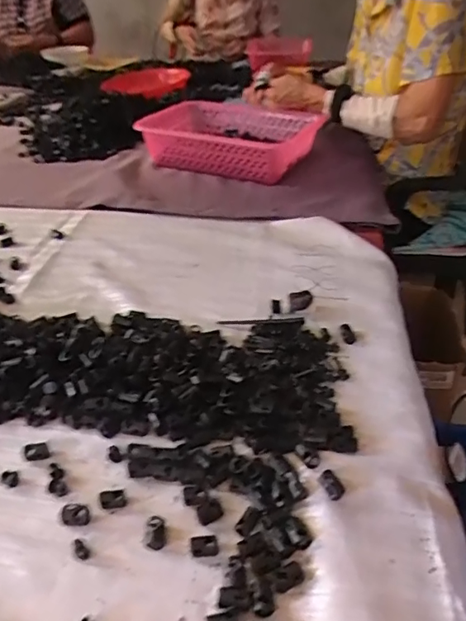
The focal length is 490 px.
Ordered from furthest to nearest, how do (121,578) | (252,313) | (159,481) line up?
(252,313), (159,481), (121,578)

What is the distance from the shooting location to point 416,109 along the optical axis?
61.6 centimetres

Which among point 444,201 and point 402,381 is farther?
point 444,201

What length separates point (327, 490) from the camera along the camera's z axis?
342 millimetres

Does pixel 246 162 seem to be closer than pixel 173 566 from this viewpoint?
No

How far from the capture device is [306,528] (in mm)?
330

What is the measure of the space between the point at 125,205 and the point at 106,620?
1.791 feet

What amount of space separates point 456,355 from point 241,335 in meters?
0.457

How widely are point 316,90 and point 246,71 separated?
0.498 m

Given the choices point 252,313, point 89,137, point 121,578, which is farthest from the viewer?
point 89,137

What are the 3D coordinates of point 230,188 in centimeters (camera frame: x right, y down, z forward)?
(-0.3, -17.8, 72.3)

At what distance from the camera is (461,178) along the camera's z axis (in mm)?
681

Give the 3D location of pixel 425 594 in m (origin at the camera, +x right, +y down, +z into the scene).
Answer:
(0.117, 0.172, 0.299)

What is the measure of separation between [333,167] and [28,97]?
830mm

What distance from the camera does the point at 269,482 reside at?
1.170 feet

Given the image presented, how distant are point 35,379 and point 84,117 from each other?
63.9cm

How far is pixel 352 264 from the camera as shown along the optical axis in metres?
0.564

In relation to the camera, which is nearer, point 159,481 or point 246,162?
point 159,481

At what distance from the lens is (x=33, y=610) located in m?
0.293

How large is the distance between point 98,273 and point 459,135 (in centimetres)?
51.0

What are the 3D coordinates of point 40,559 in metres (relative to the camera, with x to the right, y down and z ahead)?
(-0.124, 0.161, 0.319)

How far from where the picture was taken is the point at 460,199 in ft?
2.395

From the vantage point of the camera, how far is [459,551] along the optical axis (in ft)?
1.072
